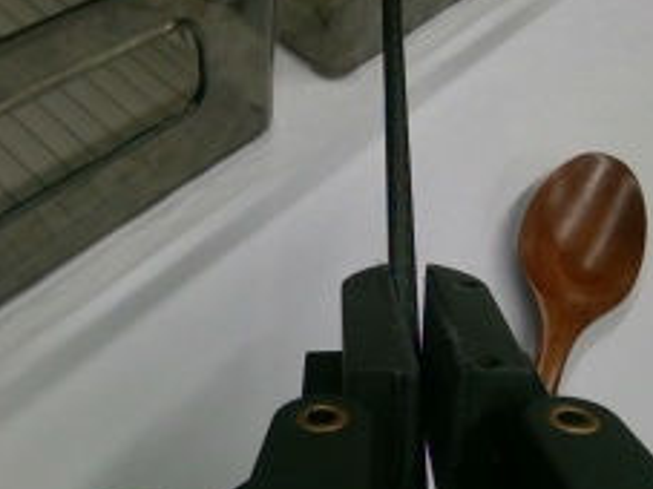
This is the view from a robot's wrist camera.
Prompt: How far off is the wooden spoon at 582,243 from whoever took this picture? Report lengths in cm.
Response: 20.1 centimetres.

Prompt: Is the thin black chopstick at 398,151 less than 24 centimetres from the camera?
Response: Yes.

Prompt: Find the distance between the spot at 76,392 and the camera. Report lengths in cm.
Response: 17.7 centimetres.

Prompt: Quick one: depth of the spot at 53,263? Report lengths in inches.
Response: 7.7 inches.

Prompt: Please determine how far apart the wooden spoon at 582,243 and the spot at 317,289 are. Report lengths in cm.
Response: 8.8 centimetres.

